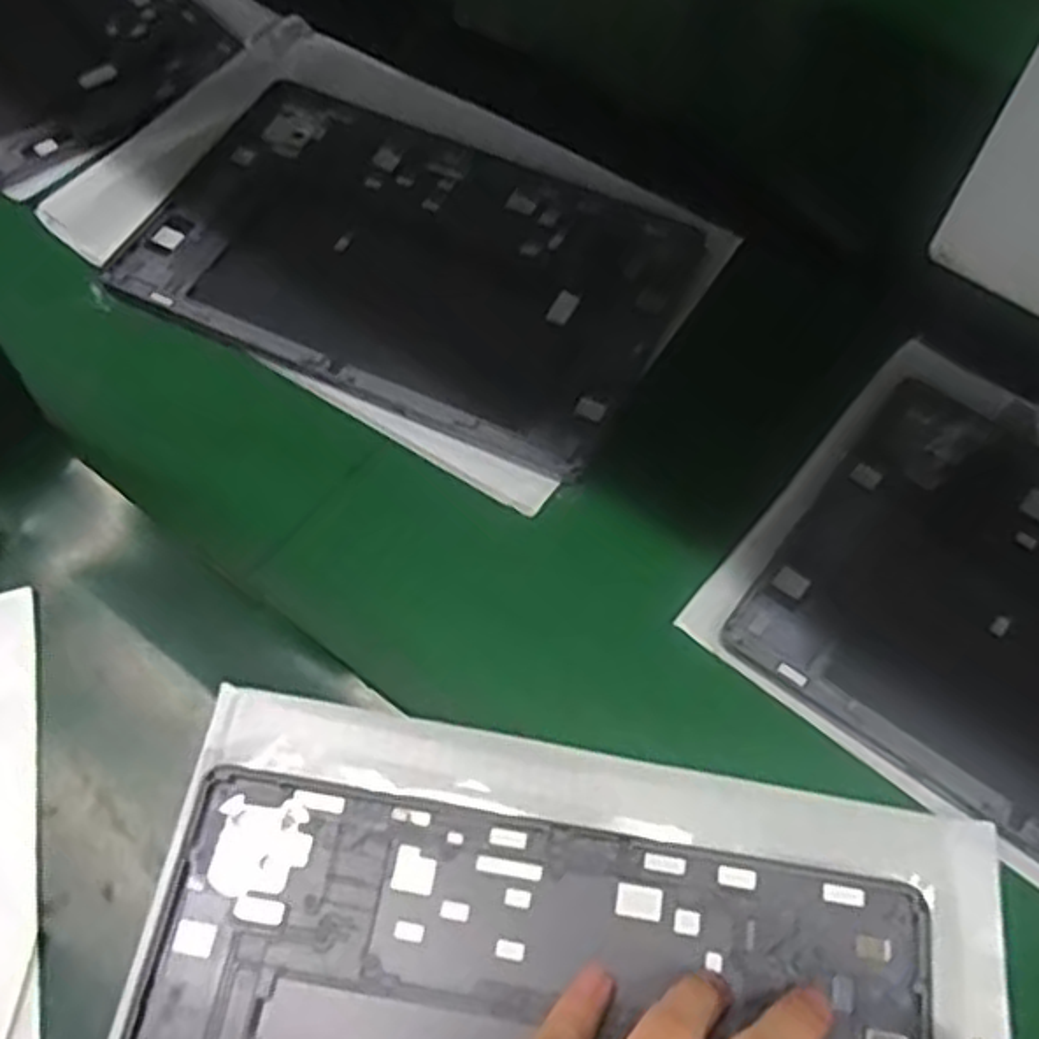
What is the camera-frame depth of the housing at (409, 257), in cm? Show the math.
Opposite edges: (188, 173), (649, 360)
Actual span parallel to the image plane ≈ 24.8 cm
Span in the image = √((649 − 188)² + (360 − 173)²) = 497 px
Focal length ≈ 1000 px
Depth = focal length × actual span / span in the image = 1000 × 24.8 / 497 = 49.9 cm
